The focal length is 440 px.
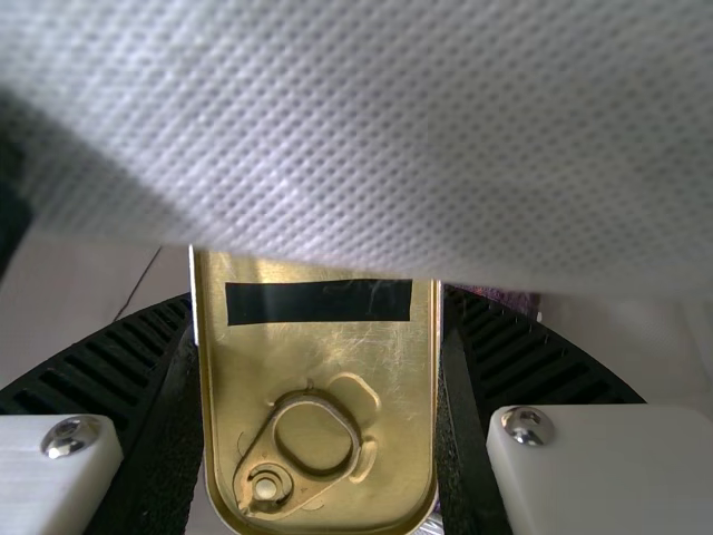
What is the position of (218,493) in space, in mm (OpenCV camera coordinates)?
(-31, 51, 98)

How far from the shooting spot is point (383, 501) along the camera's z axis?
0.330ft

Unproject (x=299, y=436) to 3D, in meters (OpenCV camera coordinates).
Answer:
(-0.013, 0.038, 0.098)

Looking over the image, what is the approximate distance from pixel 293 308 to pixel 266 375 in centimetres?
1.6

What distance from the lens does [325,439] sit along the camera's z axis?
98 mm

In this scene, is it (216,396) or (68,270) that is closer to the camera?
(216,396)

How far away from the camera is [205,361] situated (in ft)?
0.31

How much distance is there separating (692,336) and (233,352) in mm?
235

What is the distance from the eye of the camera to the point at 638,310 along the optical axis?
232 mm

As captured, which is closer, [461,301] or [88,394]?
[88,394]

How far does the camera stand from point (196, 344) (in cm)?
9.3

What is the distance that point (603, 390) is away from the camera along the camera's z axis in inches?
2.99

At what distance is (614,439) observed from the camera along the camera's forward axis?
0.06 meters

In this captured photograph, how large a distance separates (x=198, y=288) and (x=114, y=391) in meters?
0.03

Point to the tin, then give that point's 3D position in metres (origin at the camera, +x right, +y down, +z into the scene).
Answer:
[324, 391], at (-0.007, 0.028, 0.098)

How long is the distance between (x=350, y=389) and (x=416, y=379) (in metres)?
0.01

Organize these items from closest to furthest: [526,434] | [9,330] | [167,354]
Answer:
1. [526,434]
2. [167,354]
3. [9,330]

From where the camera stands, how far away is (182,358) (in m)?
0.09
